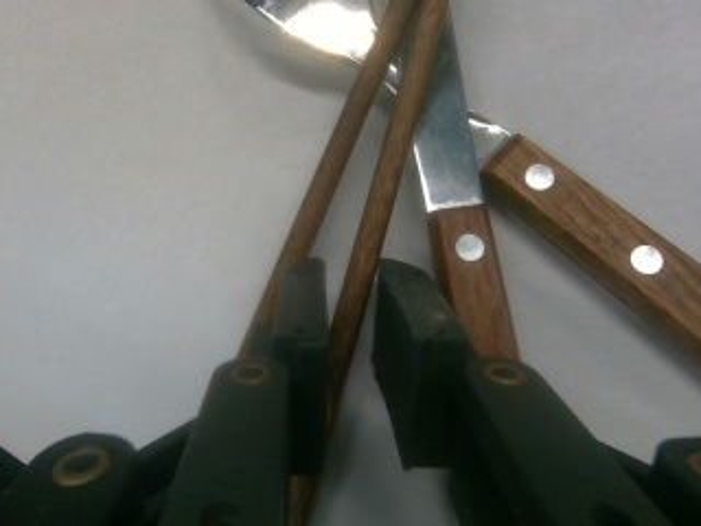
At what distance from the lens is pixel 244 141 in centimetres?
12.6

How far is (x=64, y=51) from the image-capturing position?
0.449ft

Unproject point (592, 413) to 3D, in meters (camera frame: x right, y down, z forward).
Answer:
(0.051, 0.032, 0.107)

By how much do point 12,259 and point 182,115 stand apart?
0.06 metres

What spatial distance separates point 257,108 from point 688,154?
105 millimetres

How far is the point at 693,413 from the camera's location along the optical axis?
4.13 inches

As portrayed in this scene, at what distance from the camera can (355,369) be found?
0.10m

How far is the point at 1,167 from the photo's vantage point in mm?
131

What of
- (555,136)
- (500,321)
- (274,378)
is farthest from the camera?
(555,136)

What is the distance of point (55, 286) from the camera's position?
0.12 metres

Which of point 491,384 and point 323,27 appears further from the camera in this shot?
point 323,27

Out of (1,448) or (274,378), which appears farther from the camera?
(1,448)

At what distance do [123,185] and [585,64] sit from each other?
12.4cm

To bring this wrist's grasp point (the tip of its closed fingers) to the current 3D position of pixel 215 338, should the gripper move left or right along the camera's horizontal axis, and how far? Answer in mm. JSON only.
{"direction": "left", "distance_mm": 32}

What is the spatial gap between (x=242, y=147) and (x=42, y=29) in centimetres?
8.0

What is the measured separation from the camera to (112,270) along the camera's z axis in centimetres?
12.2

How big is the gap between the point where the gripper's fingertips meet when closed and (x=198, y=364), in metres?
0.04

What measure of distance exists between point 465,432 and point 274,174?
0.08 meters

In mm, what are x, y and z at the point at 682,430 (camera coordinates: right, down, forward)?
(68, 35, 104)

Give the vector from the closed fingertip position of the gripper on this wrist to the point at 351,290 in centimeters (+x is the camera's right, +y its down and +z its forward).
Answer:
(0.2, -0.1, -2.3)

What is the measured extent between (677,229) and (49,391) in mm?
156

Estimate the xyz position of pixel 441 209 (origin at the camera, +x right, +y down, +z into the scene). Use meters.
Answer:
(0.020, -0.012, 0.107)

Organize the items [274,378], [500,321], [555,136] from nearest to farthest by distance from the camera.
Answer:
1. [274,378]
2. [500,321]
3. [555,136]

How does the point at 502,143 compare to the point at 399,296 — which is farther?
the point at 502,143

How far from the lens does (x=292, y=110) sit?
12.7 cm

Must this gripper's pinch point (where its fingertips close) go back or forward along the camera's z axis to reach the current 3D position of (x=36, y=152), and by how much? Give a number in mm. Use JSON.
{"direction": "forward", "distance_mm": 18}

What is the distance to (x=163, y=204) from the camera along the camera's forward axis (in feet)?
0.41
